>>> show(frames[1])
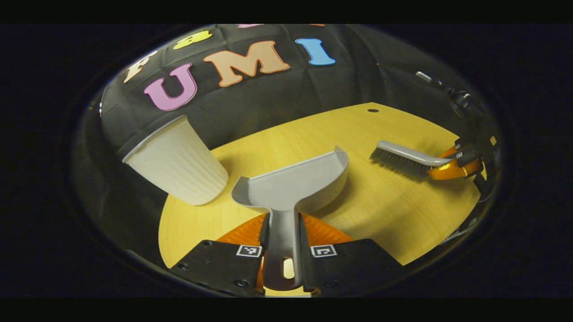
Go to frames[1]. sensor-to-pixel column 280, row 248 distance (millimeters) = 94
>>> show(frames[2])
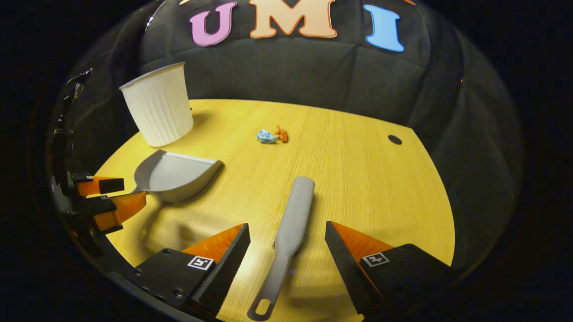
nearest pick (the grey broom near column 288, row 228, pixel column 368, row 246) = pixel column 368, row 246
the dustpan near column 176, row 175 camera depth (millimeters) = 293
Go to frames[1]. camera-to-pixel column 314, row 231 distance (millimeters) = 100
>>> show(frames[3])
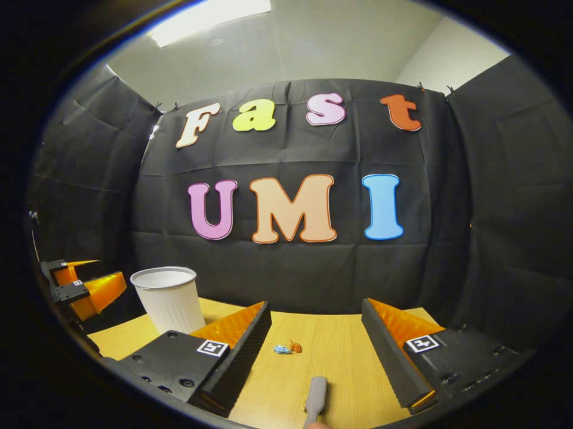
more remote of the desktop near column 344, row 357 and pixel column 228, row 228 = pixel column 228, row 228
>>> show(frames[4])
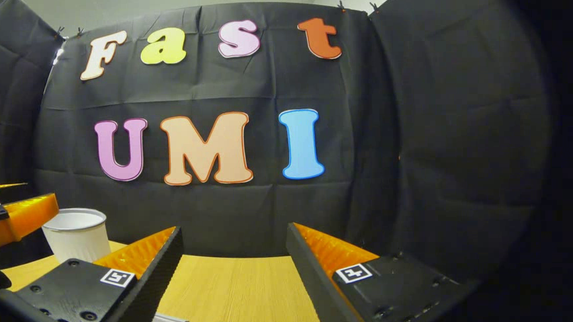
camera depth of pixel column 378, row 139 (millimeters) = 738
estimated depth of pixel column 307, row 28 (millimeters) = 684
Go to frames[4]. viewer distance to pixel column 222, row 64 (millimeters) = 636
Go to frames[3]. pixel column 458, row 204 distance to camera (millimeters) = 580
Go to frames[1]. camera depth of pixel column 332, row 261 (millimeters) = 56
